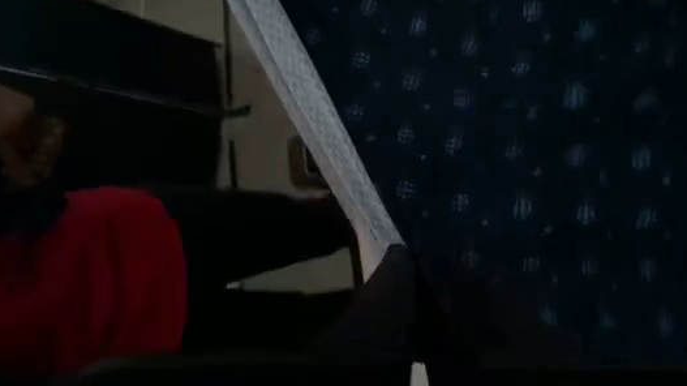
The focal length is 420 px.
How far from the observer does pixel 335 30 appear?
0.442 ft

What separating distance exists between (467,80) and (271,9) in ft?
0.22

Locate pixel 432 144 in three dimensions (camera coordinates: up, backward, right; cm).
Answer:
(1.6, -13.8, 3.0)

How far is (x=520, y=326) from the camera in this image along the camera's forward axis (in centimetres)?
6.2

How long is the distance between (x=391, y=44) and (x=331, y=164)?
0.160 ft

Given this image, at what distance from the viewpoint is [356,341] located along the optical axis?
59mm

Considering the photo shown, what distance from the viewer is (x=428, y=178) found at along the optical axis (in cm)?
13.7

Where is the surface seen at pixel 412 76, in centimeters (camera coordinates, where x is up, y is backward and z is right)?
(3.9, -13.8, 2.3)

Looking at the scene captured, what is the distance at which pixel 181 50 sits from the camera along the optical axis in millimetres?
2170

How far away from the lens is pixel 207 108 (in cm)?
216.9

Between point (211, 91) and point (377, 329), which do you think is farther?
point (211, 91)

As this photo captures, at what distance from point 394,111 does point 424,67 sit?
19 mm

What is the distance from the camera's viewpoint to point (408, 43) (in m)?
0.14

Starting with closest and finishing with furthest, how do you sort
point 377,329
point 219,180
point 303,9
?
point 377,329 < point 303,9 < point 219,180

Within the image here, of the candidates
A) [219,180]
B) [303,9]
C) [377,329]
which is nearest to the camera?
[377,329]

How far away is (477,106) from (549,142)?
0.03m

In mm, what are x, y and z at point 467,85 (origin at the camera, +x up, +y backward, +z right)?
(37, -140, 42)

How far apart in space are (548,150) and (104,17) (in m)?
2.30

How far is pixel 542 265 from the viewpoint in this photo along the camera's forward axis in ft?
0.46

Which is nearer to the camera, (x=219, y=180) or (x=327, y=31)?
(x=327, y=31)

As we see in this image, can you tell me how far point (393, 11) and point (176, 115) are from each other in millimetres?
2106

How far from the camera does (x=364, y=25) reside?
0.14 m
